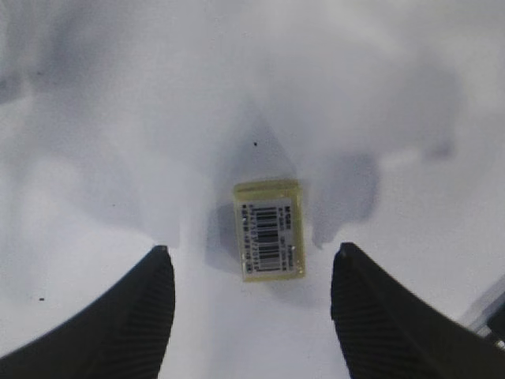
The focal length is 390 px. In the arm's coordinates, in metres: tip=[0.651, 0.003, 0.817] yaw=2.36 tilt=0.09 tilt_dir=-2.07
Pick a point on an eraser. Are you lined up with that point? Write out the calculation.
Eraser: pixel (268, 228)
Where the gripper would land: (250, 244)
Gap right in the picture ≈ 0.006 m
Gap up in the picture ≈ 0.006 m
Picture right, in the arm's axes = (cos(yaw), sin(yaw)) = (cos(2.36), sin(2.36)) = (-0.710, 0.704)
Picture up, in the arm's axes = (-sin(yaw), cos(yaw)) = (-0.704, -0.710)
Move = gap right × picture right + gap up × picture up = 0.006 × (-0.710, 0.704) + 0.006 × (-0.704, -0.710) = (-0.008, 0.000) m
Target = tip + move = (0.651, 0.003) + (-0.008, 0.000) = (0.643, 0.003) m
Distance to move = √((-0.008)² + 0.000²) = 0.008 m
Lined up (within 0.02 m)? 0.008 < 0.02, so yes
